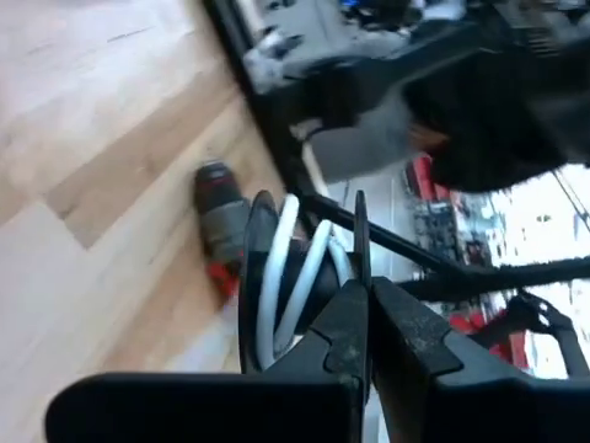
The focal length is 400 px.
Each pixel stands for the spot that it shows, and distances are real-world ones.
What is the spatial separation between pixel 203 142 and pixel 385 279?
360 millimetres

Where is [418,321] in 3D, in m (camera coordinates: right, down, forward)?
(0.024, 0.019, 0.074)

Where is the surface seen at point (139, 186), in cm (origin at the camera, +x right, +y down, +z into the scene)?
(-12.3, -2.8, 32.6)

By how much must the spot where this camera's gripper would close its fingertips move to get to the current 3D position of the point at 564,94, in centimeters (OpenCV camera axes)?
(14.4, -9.7, 11.9)

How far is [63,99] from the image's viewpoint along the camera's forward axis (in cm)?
27.8

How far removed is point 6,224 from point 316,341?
0.747 ft

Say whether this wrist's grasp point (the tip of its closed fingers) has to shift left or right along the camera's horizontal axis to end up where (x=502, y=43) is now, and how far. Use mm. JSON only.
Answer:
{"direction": "right", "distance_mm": 114}

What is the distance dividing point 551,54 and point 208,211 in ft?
0.950

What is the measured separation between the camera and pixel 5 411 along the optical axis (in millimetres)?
208

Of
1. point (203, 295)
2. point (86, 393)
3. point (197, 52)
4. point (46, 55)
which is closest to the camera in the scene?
point (86, 393)

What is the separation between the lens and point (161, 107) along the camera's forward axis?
373mm

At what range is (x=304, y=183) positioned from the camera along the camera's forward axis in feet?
2.040

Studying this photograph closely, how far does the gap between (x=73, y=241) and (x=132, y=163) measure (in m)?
0.086

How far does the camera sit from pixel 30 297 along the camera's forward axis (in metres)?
0.231

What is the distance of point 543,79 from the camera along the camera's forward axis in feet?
0.762

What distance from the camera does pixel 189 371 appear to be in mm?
336

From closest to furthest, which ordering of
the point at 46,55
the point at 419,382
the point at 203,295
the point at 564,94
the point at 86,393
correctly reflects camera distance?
the point at 86,393, the point at 419,382, the point at 564,94, the point at 46,55, the point at 203,295

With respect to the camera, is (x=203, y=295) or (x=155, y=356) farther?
(x=203, y=295)

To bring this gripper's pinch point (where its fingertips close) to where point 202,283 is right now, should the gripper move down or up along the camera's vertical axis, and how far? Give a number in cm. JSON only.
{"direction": "down", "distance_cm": 3.8}

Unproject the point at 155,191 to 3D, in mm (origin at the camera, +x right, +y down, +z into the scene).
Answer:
(-116, -25, 343)

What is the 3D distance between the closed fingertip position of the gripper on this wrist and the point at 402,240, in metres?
0.561

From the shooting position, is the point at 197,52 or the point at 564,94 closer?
the point at 564,94

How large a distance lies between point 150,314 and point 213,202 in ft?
0.372

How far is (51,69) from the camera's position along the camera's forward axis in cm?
27.4

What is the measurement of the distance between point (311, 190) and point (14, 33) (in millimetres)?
438

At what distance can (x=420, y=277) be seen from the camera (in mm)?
685
